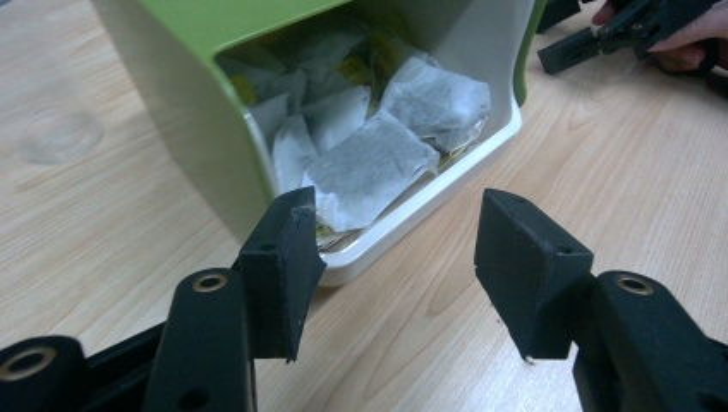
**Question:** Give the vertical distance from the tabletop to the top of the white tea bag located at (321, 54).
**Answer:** It reaches 7.0cm.

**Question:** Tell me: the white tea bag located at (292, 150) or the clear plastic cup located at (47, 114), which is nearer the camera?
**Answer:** the white tea bag

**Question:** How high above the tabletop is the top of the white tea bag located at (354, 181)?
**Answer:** Its top is 6.5cm up.

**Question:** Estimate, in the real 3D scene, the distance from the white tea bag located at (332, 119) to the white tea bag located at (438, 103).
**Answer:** About 5.2cm apart.

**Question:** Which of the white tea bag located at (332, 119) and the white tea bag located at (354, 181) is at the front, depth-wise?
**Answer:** Pretty sure it's the white tea bag located at (354, 181).

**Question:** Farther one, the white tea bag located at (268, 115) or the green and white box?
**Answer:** I think the white tea bag.

